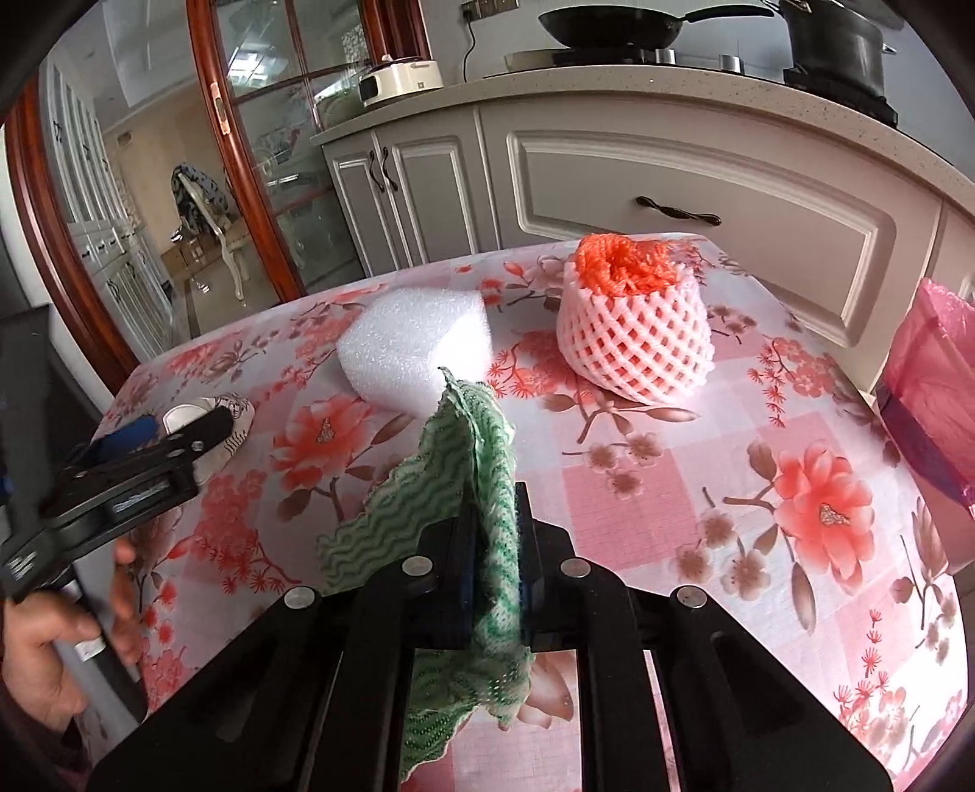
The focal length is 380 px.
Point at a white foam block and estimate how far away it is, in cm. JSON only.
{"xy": [415, 348], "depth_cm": 18.5}
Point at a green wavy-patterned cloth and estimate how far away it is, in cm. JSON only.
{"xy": [482, 463], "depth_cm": 11.1}
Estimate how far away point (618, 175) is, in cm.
46.5
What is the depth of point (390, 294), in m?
0.224
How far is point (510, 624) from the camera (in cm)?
6.9
